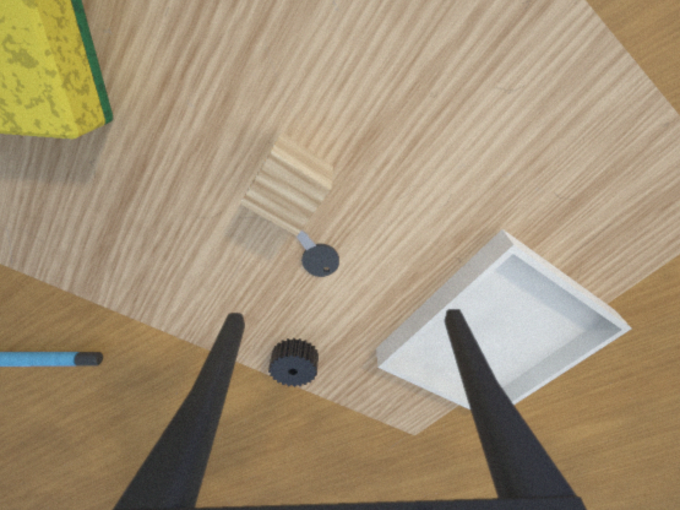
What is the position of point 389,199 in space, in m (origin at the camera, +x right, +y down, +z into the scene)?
(0.026, -0.029, 0.189)

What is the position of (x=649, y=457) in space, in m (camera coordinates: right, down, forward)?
(0.301, 0.197, 0.338)

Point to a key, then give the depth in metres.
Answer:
(317, 256), 0.207 metres

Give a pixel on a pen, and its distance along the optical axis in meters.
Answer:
(31, 358), 0.252 meters

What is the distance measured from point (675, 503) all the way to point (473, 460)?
0.270m

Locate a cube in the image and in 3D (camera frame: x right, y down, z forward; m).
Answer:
[289,185], at (-0.021, -0.030, 0.154)

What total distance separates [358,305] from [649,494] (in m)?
0.427

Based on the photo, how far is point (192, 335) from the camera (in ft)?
0.813

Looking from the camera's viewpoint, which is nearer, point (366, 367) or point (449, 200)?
point (449, 200)

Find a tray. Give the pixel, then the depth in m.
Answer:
(504, 324), 0.235 m

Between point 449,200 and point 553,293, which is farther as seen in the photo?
point 553,293

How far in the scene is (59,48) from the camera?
0.133 m

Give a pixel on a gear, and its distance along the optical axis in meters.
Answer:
(294, 362), 0.239 meters

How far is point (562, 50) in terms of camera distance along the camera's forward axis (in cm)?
14.9

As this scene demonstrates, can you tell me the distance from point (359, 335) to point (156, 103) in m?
0.177

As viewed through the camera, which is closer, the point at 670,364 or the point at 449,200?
the point at 449,200

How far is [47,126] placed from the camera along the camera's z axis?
0.143 metres

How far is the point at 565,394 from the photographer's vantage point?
0.928 ft

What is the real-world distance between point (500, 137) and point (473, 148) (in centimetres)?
1.3

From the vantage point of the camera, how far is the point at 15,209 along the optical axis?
19.6 cm

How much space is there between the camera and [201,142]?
0.571ft

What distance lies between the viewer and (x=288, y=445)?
327 mm
